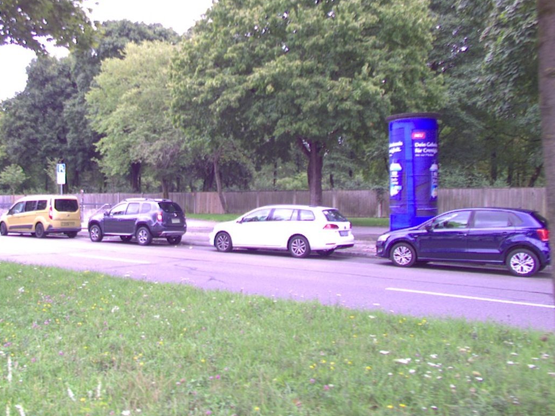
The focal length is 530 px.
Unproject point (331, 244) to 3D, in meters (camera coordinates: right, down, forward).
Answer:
(1.39, 0.94, 14.81)

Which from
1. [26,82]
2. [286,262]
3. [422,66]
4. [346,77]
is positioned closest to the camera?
[286,262]

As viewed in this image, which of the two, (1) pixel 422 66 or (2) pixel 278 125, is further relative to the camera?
(1) pixel 422 66

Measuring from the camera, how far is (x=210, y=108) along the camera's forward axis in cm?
2108

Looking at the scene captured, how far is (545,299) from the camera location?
904cm

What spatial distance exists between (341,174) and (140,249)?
139 feet

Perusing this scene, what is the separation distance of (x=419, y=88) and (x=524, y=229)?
15797 millimetres

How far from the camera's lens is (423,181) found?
16.6 meters

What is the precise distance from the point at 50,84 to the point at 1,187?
52.8 ft

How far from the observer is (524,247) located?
1239 cm

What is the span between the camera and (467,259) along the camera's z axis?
12788 millimetres

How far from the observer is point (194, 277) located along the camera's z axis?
1064cm

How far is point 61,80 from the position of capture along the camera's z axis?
57.7 m

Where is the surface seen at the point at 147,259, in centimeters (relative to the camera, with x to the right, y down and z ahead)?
(-356, 138, 1433)

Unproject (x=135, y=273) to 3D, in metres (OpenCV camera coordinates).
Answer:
(-3.00, 1.36, 11.06)

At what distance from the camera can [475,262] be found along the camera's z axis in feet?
41.8

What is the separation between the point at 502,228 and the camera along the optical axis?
12510 millimetres

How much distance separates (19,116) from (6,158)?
28.4 feet

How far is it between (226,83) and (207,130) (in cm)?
208

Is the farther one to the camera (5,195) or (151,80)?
(5,195)

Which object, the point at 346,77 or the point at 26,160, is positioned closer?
the point at 346,77

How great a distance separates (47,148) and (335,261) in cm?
5074

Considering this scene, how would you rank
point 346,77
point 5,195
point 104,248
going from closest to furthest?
point 104,248, point 346,77, point 5,195
